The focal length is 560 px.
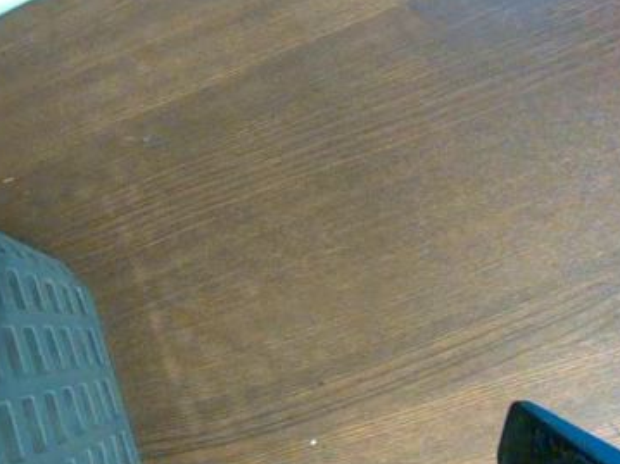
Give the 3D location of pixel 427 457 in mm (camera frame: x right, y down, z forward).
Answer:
(78, 154, 394)

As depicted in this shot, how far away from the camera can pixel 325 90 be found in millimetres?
440

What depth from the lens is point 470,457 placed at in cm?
39.2

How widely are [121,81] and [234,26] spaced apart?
104 mm

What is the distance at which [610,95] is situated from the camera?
42.3 centimetres

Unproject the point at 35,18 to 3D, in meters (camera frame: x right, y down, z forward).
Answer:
(-0.245, -0.192, 0.471)

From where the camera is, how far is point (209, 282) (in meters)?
0.42

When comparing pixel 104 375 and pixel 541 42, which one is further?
pixel 541 42

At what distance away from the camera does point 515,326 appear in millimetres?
403

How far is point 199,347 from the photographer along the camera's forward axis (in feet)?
1.37

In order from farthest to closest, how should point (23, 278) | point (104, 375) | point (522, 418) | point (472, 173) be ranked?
point (472, 173)
point (104, 375)
point (23, 278)
point (522, 418)

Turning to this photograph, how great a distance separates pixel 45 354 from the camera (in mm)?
288

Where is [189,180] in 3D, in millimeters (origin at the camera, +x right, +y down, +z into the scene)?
(-97, -41, 438)

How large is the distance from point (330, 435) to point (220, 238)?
0.16 m

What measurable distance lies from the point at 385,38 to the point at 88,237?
11.06 inches

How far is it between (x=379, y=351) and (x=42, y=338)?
0.23 meters

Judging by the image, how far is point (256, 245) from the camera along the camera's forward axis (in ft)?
1.40

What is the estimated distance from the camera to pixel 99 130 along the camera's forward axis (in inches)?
17.74

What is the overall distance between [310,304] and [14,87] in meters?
0.32

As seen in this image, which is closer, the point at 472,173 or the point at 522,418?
the point at 522,418

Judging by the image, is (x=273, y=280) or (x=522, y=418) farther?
(x=273, y=280)

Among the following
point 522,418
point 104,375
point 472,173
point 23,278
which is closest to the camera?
point 522,418

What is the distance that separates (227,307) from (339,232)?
3.99 inches
